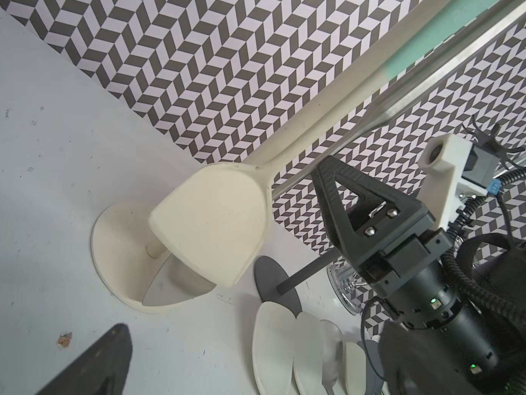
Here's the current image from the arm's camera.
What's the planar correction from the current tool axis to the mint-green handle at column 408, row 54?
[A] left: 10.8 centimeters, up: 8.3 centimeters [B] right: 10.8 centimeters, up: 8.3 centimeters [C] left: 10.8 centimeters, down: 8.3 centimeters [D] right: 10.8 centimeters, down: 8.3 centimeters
[B]
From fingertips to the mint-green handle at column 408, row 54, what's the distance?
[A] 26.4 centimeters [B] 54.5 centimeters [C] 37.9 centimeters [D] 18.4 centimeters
[D]
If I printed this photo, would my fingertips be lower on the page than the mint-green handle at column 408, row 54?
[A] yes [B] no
[A]
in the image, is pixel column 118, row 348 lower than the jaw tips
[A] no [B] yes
[B]
